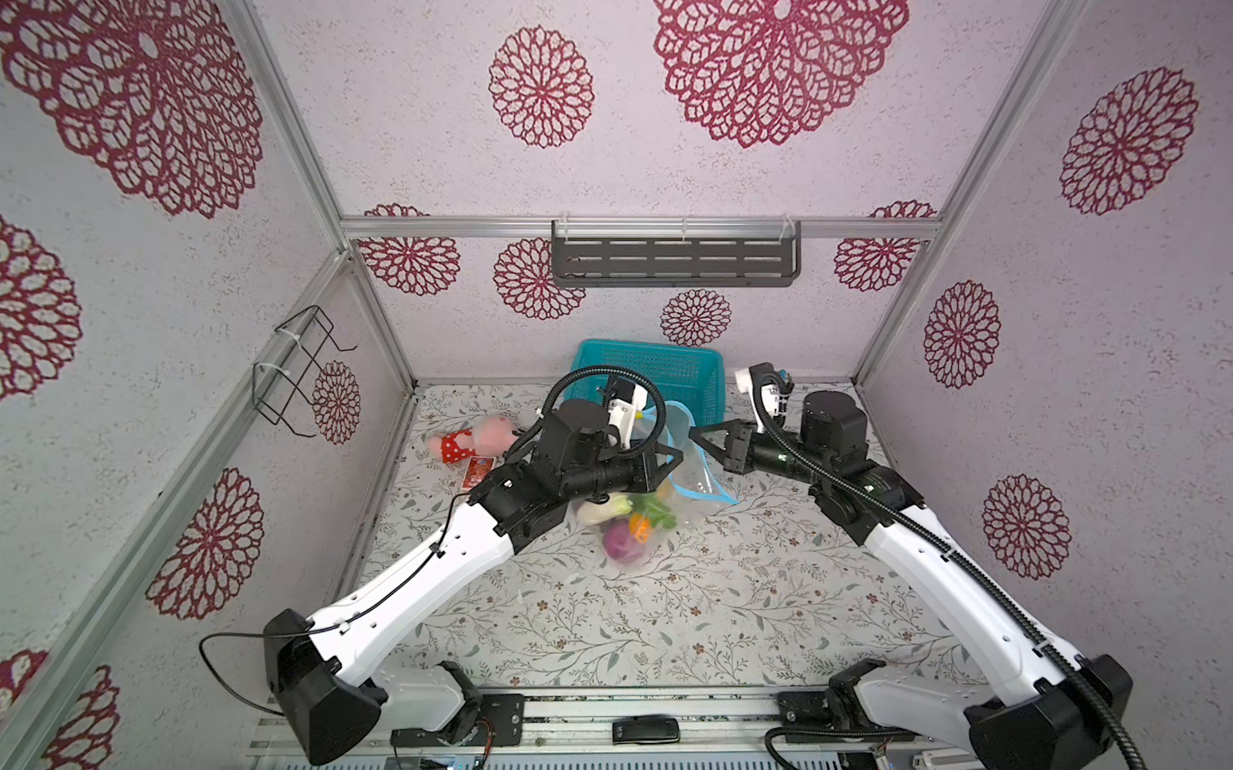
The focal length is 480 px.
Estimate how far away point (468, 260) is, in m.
1.02
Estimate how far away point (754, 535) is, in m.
0.96
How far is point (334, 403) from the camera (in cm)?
96.2
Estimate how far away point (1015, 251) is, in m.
0.81
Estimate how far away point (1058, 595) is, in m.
0.74
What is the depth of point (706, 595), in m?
0.89
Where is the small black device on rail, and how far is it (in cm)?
(629, 729), 72.3 cm
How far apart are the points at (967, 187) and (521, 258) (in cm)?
86.2
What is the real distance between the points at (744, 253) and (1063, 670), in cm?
79.2
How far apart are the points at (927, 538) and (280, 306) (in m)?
0.99
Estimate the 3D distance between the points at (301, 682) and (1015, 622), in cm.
60.7
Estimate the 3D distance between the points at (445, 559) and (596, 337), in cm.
81.1
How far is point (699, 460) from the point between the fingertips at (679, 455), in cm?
3.9
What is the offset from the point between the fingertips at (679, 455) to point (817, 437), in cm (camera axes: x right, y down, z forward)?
14.4, -2.8, -11.5
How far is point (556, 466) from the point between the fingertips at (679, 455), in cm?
22.3
